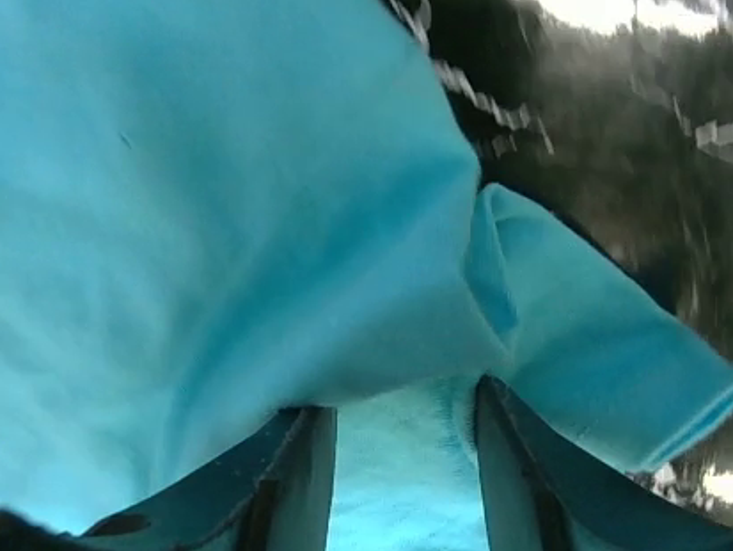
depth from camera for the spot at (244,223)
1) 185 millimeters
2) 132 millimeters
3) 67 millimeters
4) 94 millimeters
2
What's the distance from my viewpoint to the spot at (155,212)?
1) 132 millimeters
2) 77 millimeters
1
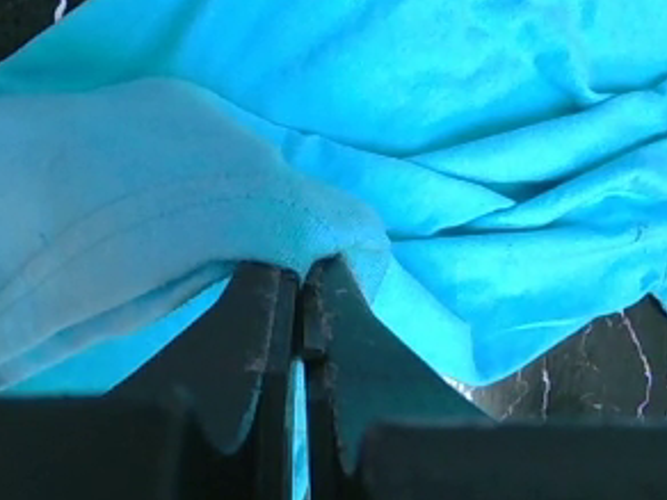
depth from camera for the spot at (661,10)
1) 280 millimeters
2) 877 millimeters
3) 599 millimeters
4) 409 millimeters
4
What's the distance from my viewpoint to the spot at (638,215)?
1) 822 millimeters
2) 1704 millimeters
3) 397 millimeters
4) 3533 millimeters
3
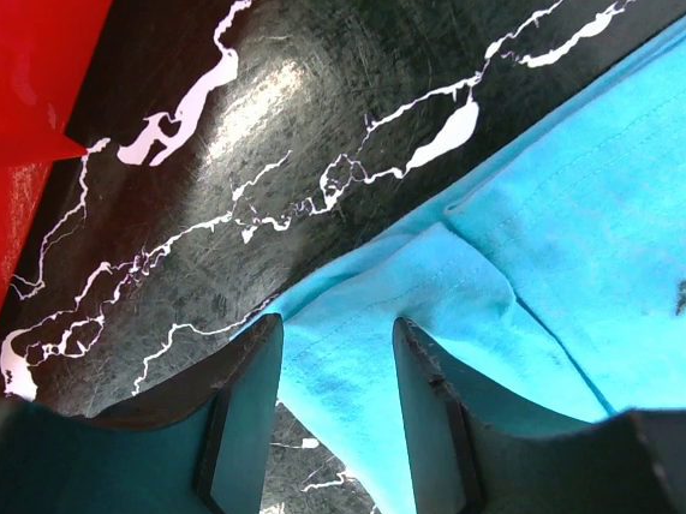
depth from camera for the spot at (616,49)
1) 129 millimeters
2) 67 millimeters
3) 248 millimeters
1
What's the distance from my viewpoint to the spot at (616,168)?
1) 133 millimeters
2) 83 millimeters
1
